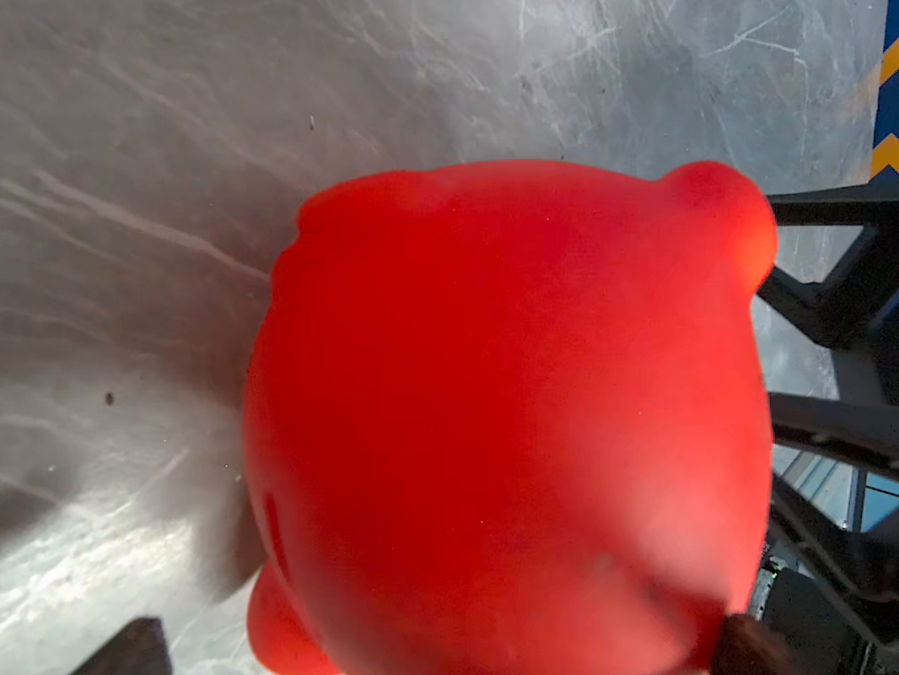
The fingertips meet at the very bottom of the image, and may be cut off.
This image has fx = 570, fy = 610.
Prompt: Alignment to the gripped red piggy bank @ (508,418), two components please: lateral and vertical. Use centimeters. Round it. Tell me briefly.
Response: Correction is 1 centimeter to the right and 4 centimeters up.

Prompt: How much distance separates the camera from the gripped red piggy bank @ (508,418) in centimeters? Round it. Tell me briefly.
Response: Its depth is about 8 centimeters.

